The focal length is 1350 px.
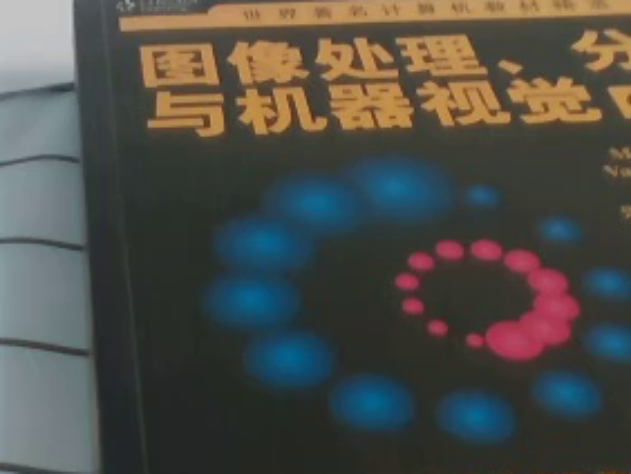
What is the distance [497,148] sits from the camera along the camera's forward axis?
0.33 metres

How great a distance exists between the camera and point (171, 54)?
35.6cm

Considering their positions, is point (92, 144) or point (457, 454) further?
point (92, 144)

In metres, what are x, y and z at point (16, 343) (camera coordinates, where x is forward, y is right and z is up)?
(0.306, -0.068, -0.024)

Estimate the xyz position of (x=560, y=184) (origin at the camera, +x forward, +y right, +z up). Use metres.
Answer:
(0.321, 0.056, 0.012)

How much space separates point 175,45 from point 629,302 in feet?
0.46

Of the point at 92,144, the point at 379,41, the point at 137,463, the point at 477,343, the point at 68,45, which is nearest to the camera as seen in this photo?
the point at 137,463

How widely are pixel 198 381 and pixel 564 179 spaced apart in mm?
109

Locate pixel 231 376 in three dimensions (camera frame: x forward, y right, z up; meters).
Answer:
(0.262, -0.016, -0.027)

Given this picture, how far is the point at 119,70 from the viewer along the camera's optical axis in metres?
0.35

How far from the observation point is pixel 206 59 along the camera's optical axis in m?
0.35

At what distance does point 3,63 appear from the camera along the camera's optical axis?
403 millimetres

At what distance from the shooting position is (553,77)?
35.9cm

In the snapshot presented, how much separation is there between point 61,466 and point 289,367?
0.177 feet

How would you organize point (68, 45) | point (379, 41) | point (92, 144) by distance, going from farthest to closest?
1. point (68, 45)
2. point (379, 41)
3. point (92, 144)

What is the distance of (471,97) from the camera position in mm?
348

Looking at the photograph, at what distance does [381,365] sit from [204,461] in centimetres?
4.3

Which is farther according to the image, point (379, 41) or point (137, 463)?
point (379, 41)

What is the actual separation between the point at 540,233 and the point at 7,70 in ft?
0.58

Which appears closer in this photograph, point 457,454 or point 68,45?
point 457,454

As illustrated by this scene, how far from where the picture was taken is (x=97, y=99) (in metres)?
0.34

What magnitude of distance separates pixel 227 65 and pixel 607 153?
9.7 cm

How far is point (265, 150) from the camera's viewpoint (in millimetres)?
324
